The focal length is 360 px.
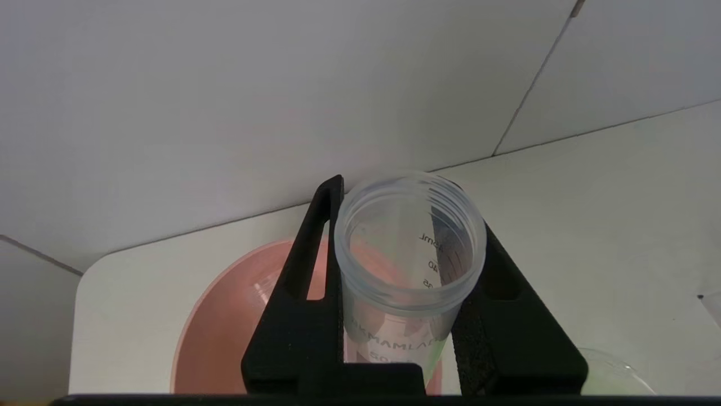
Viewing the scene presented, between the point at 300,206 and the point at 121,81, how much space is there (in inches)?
6.99

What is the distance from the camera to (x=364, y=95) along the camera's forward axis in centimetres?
23.8

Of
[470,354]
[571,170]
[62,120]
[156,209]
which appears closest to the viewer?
[470,354]

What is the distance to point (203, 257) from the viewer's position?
30.7 cm

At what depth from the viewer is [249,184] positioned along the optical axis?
0.285m

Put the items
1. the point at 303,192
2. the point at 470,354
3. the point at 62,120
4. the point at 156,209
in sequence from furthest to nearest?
the point at 303,192
the point at 156,209
the point at 62,120
the point at 470,354

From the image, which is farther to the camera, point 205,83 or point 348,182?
point 348,182

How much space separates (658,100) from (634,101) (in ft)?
0.119

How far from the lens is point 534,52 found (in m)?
0.252

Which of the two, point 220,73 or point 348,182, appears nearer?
point 220,73

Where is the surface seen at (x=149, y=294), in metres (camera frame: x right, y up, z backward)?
(-0.168, -0.076, -0.292)

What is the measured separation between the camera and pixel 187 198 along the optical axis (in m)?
0.276

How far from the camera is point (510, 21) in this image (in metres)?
0.221

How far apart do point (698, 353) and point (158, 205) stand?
42.8 centimetres

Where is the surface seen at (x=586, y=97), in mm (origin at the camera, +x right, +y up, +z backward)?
(206, 92, -325)

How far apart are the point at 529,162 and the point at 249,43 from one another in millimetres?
291

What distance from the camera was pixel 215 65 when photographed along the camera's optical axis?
0.187m

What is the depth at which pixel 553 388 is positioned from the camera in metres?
0.064

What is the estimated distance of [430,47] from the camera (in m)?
0.221

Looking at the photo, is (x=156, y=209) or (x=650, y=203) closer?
(x=156, y=209)

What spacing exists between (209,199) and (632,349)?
34.9 centimetres

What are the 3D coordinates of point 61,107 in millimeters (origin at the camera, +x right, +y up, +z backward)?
(-149, 46, -181)

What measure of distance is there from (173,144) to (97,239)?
13.1cm
